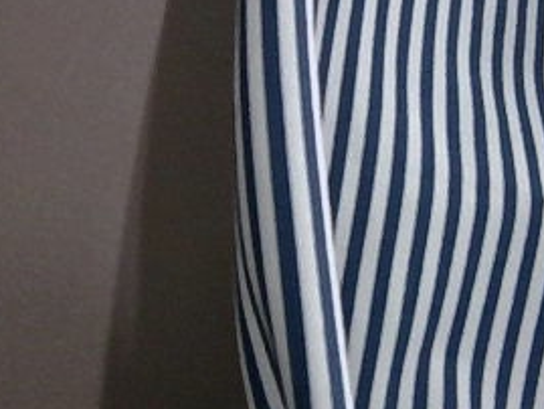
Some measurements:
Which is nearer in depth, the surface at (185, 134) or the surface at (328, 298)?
the surface at (328, 298)
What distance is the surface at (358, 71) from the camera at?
approximately 7.8 inches
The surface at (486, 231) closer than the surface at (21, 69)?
no
